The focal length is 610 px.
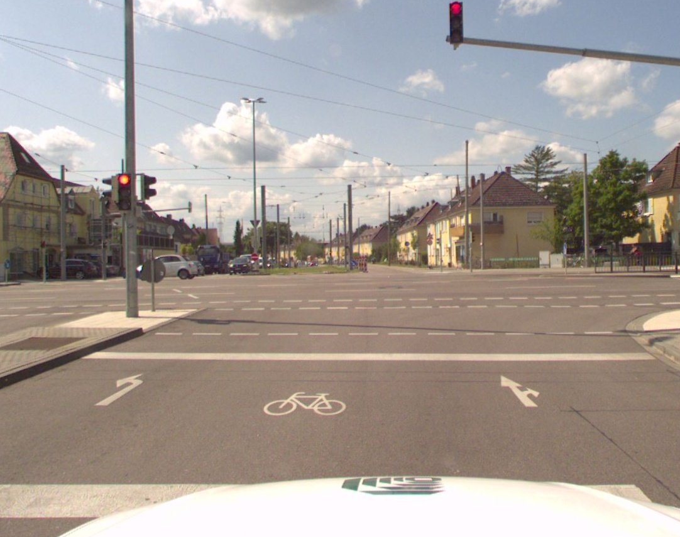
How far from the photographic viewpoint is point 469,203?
64.8 m

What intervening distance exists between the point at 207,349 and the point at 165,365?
122 centimetres

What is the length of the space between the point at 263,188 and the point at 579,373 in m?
55.4

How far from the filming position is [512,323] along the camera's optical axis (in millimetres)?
12010

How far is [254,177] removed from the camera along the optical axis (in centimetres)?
5010

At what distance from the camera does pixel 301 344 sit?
980cm

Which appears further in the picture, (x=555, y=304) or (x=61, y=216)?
(x=61, y=216)

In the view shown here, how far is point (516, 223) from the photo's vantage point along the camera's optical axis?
203 feet

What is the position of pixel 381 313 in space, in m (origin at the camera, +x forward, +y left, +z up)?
(13.98, -1.02, -1.00)

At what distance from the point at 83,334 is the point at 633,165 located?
45.9 meters

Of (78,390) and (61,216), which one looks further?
(61,216)

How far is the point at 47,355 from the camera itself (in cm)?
846

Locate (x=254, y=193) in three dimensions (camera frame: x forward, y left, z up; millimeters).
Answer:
(50152, 6694, 6109)

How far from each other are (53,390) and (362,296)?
11.8 meters

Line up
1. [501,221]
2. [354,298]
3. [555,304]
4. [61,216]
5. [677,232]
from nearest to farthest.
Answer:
[555,304], [354,298], [677,232], [61,216], [501,221]

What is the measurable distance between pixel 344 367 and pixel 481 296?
10488 millimetres

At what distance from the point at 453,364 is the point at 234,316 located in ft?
23.1

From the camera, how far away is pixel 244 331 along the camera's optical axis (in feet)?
37.4

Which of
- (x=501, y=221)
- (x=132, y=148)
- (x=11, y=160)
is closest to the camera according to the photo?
(x=132, y=148)

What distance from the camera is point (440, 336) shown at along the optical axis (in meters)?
10.4

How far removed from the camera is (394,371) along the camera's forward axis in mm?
7622

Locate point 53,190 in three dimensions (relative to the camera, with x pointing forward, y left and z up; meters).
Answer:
(58.77, 26.46, 7.22)

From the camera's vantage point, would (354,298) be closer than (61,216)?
Yes
